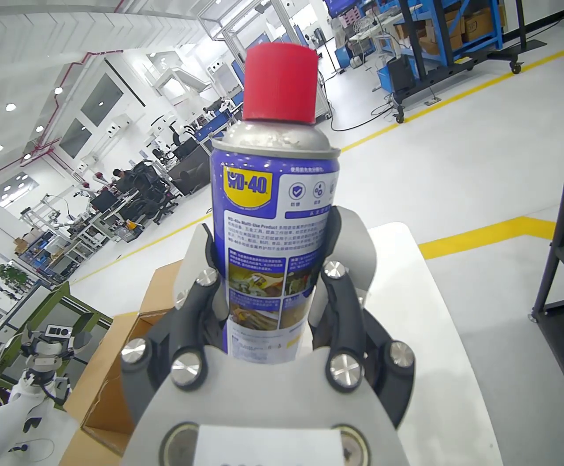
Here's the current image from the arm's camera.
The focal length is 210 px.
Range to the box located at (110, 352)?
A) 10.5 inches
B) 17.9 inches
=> B
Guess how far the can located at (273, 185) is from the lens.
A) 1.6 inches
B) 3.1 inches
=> B
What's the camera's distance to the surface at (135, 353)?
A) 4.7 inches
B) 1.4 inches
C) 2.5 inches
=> C
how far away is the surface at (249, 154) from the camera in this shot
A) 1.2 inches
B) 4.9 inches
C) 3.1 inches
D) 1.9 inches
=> C
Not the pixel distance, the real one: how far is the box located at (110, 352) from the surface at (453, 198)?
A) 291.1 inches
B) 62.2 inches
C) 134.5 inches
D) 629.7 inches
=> B
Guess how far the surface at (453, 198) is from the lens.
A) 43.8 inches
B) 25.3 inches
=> A
